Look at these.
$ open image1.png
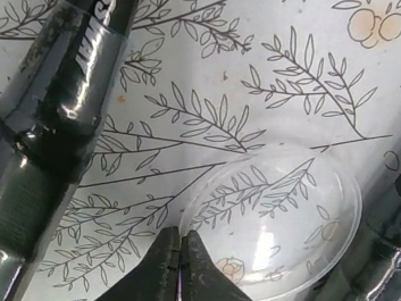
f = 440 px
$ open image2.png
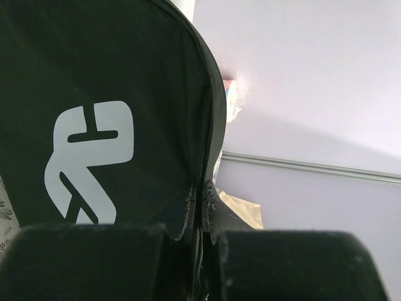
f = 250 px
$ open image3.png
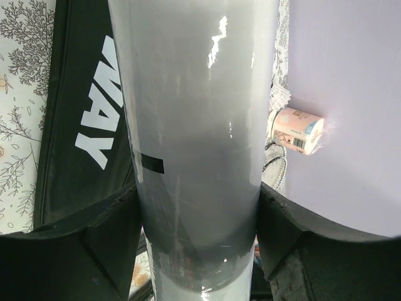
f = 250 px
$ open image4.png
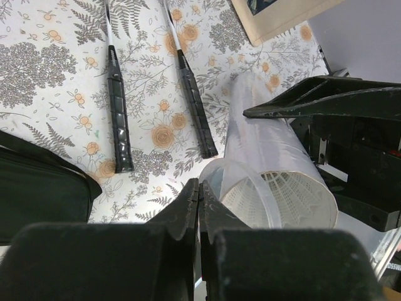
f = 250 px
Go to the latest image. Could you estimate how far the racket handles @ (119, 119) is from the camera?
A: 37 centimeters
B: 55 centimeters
A: 37 centimeters
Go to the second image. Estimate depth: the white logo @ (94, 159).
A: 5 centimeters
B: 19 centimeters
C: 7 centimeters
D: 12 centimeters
B: 19 centimeters
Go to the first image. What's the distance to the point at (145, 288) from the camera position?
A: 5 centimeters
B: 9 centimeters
B: 9 centimeters
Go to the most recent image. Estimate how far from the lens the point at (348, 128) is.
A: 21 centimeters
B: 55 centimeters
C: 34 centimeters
A: 21 centimeters
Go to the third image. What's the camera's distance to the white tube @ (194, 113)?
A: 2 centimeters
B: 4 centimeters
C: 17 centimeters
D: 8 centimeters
D: 8 centimeters
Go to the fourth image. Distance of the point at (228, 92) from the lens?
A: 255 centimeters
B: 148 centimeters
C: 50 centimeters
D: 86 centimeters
C: 50 centimeters
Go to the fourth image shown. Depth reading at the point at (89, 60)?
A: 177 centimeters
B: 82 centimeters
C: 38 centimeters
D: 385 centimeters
C: 38 centimeters
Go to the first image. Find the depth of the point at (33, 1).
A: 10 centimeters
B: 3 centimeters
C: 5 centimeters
A: 10 centimeters
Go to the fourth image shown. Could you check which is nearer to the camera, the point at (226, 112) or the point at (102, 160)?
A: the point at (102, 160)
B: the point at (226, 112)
A: the point at (102, 160)
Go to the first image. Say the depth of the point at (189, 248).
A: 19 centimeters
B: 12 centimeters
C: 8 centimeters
B: 12 centimeters
